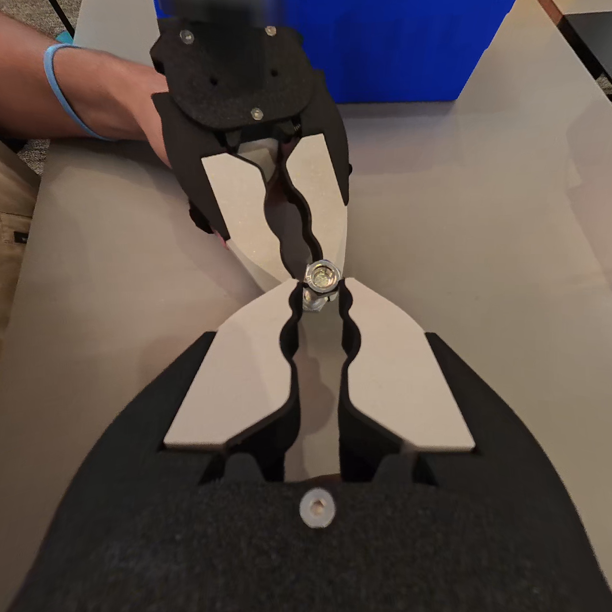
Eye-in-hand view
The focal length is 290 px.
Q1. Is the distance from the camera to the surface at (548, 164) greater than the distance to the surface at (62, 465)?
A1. yes

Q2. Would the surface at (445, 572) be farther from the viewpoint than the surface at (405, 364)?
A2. no

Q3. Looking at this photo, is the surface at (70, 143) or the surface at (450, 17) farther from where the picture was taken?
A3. That would be the surface at (70, 143).

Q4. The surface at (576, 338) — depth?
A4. 21.3 cm or so.

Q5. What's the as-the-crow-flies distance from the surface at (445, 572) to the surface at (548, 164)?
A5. Roughly 36.3 cm in a straight line.

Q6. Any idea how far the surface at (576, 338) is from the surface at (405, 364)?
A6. 22.2 cm or so.

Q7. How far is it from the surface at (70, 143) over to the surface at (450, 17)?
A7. They're about 35.8 cm apart.

